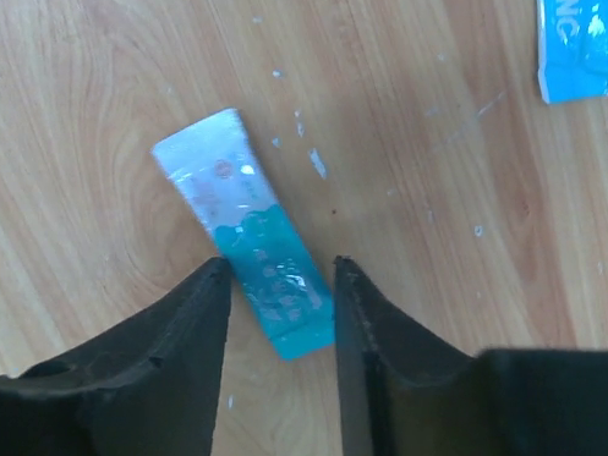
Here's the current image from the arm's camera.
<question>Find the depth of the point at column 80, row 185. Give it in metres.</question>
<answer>0.140 metres or so.</answer>
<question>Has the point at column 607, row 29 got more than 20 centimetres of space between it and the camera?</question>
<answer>Nope.</answer>
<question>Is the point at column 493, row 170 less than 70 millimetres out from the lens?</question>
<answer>Nope.</answer>
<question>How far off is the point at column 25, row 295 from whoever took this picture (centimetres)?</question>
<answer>Somewhere near 14.6 centimetres.</answer>
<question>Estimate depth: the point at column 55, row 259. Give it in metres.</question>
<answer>Around 0.145 metres.</answer>
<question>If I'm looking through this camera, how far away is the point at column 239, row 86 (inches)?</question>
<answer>About 5.4 inches.</answer>
